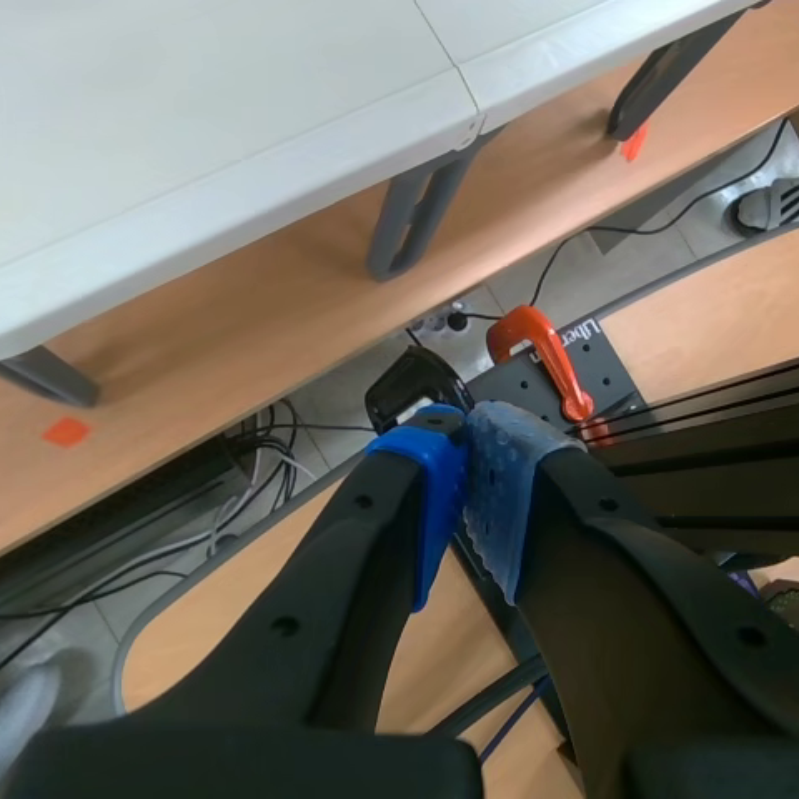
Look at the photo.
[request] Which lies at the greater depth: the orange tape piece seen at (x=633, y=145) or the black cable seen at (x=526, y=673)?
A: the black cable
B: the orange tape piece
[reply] B
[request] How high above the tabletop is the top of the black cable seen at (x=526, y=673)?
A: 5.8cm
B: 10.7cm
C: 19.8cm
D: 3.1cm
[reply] D
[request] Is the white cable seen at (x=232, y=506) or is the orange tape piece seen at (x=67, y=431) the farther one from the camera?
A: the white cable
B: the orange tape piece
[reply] A
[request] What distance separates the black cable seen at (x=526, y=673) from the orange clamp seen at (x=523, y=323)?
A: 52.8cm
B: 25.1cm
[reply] B
